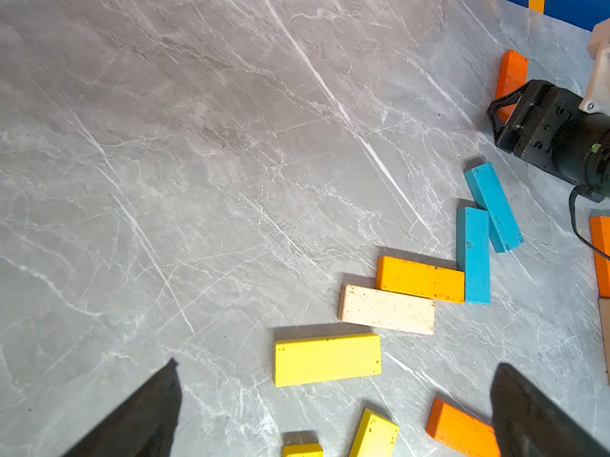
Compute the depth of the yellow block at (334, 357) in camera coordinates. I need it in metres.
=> 0.263 m
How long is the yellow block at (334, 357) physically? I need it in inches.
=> 3.4 in
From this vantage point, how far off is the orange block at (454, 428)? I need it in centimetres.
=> 28.2 cm
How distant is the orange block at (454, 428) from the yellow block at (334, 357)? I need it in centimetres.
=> 12.4 cm
